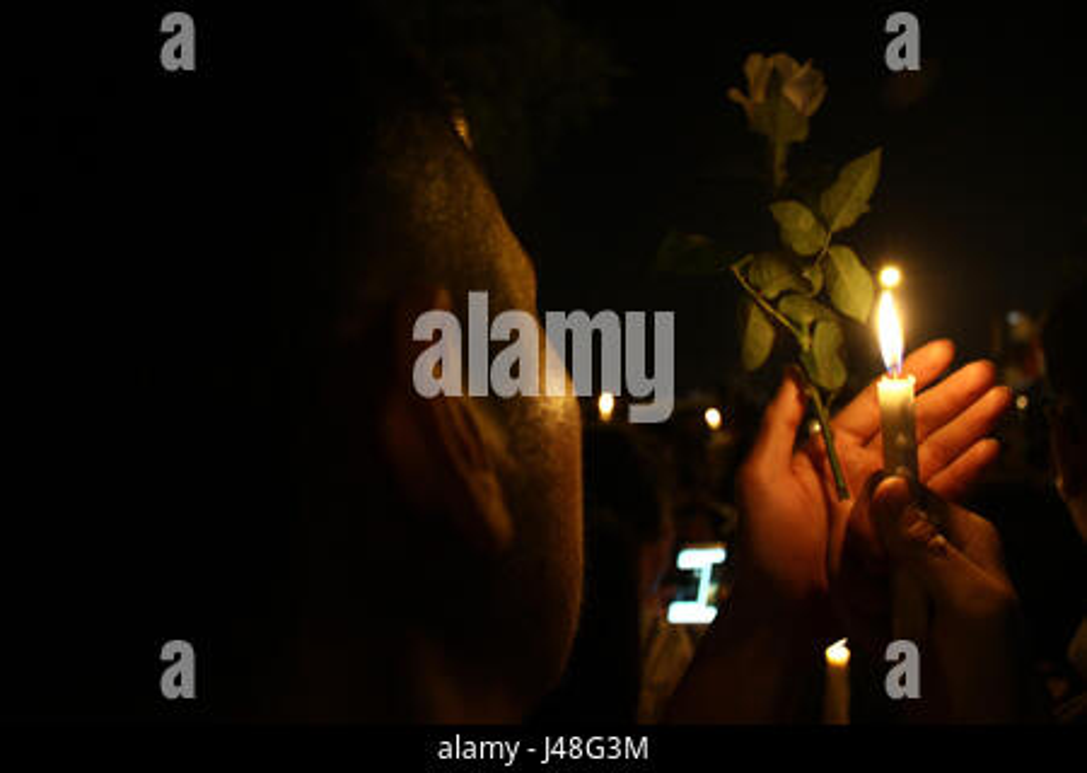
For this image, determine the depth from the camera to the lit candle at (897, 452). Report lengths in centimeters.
71.5

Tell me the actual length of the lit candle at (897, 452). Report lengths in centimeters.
20.0

